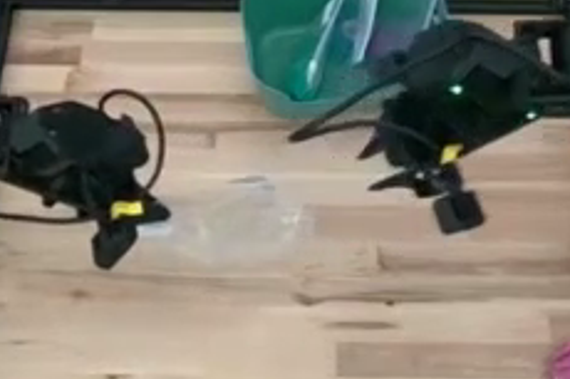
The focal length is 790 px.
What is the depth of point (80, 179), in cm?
80.4
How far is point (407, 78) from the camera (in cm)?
74.1
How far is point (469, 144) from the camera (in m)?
0.703
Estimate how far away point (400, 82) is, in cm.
73.8
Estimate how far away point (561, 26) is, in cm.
64.5
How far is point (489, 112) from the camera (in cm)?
67.5
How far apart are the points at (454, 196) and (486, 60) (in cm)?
14.6
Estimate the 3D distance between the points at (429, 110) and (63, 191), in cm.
37.6
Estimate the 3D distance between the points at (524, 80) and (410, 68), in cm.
14.5
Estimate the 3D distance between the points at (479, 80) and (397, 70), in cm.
13.0
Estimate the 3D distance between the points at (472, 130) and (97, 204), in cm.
39.1
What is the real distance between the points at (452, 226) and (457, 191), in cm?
3.4
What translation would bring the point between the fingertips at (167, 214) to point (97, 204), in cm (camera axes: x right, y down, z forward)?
-6.1, -1.9, -8.0
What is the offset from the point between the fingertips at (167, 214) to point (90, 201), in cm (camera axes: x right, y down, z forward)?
-6.7, -2.2, -8.5
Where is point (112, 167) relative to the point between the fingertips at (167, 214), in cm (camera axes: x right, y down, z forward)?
-4.0, -5.9, -10.2
